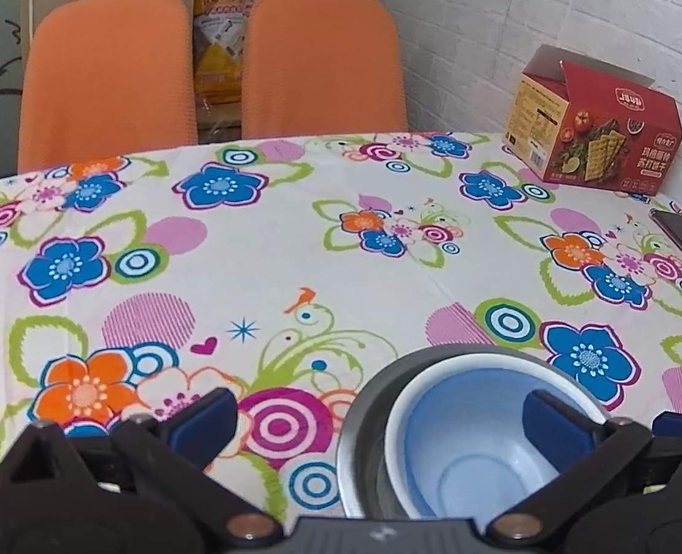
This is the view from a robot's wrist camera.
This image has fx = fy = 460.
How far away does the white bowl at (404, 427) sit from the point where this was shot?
17.9 cm
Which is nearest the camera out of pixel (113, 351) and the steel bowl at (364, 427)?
the steel bowl at (364, 427)
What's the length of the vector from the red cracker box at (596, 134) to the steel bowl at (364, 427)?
47.8 cm
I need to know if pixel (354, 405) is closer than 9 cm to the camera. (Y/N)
N
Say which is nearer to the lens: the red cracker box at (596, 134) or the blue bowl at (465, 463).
the blue bowl
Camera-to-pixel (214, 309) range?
28.9 cm
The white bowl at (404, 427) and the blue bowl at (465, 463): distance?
6.3 cm
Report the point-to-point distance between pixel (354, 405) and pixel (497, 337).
14.5 cm
